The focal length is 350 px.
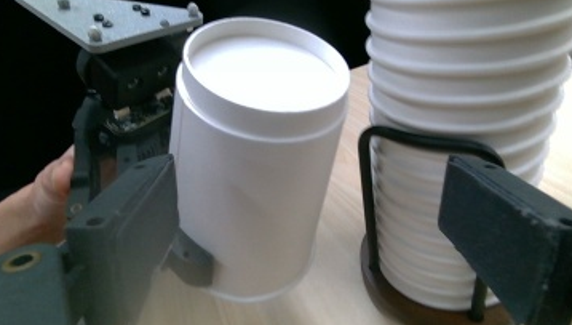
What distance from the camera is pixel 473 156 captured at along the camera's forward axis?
15.0 cm

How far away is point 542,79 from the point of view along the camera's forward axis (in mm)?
137

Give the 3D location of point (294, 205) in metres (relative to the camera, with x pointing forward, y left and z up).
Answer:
(0.133, -0.003, -0.016)

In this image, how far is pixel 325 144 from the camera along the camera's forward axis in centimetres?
12.2

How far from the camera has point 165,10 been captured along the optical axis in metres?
0.18

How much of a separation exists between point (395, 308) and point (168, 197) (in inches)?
7.12

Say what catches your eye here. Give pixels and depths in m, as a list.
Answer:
- round dark holder (419, 309): 0.214 m

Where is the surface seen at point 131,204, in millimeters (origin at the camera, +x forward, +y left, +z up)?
(72, 32, -9)

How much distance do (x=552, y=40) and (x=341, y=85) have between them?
0.269 ft

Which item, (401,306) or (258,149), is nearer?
(258,149)

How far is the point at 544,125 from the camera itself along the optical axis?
0.15 m

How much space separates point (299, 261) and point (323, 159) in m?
0.06

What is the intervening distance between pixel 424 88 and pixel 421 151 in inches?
1.21

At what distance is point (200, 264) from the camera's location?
14.6cm

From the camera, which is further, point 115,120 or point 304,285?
point 304,285

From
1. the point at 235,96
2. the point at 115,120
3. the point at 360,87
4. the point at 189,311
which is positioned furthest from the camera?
the point at 360,87

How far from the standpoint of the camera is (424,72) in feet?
0.46

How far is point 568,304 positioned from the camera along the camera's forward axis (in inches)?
2.71
